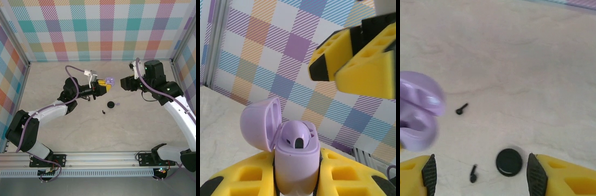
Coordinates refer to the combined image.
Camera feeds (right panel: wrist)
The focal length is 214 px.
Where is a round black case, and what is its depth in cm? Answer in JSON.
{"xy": [508, 162], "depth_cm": 38.1}
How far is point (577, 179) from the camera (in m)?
0.07
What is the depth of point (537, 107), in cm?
43.6
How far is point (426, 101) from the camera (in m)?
0.14
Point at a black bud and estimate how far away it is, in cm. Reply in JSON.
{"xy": [460, 111], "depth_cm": 46.5}
